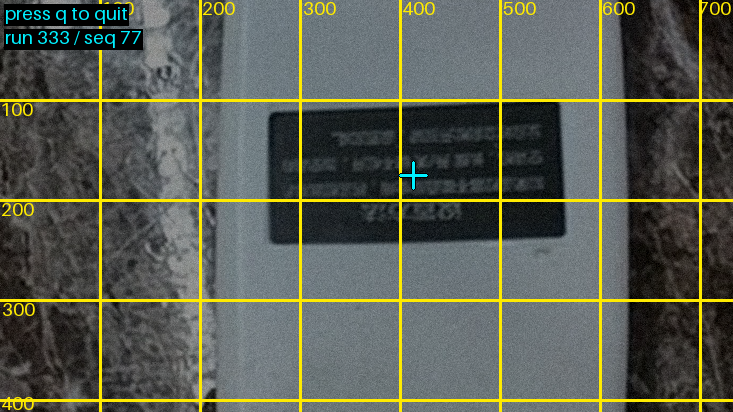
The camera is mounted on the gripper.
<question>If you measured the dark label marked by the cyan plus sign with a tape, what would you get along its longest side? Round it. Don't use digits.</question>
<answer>Four centimetres</answer>
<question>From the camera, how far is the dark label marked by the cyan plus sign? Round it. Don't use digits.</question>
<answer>Nine centimetres</answer>
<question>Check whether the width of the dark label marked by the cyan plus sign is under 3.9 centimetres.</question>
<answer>Yes</answer>
